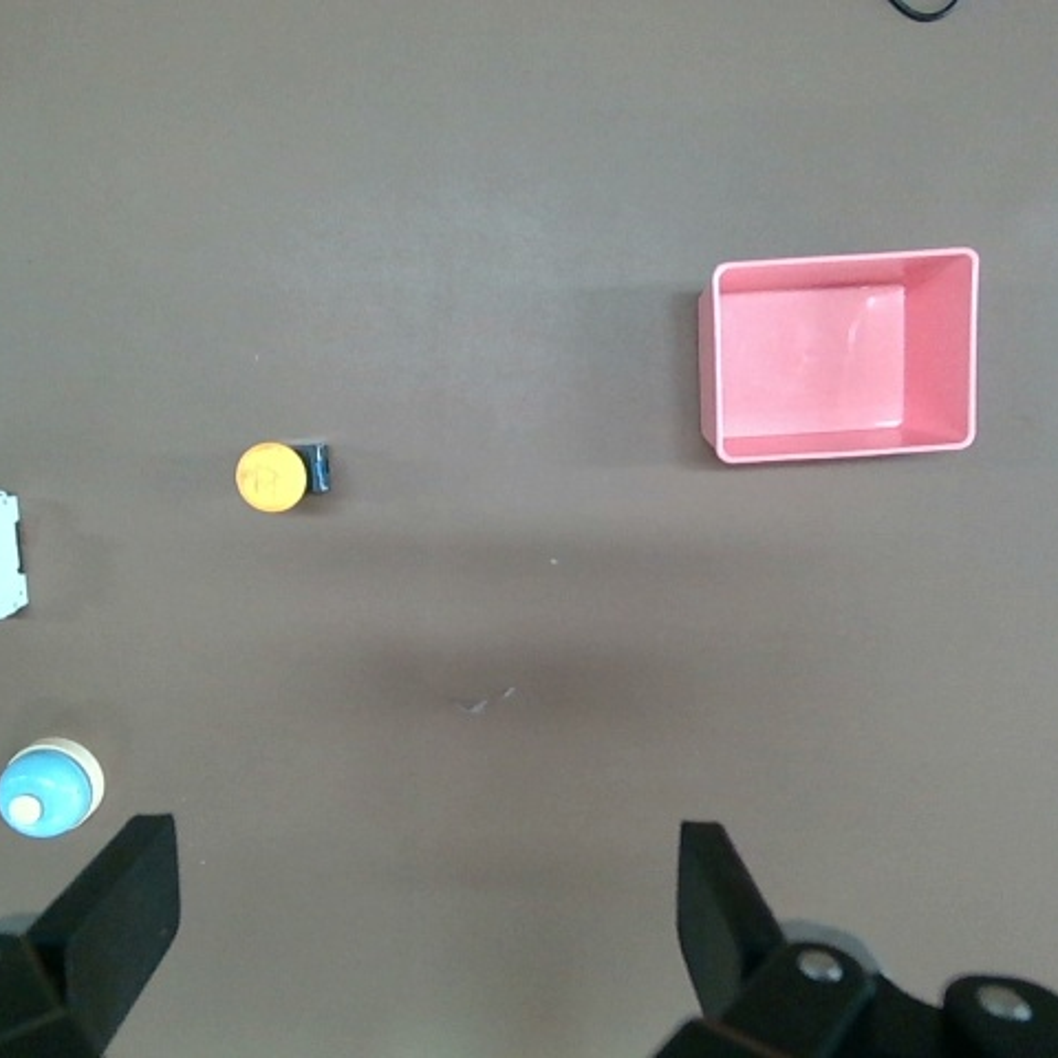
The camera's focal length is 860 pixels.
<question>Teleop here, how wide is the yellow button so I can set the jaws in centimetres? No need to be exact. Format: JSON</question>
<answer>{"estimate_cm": 4}</answer>
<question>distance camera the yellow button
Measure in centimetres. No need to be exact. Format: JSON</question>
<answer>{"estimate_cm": 47}</answer>
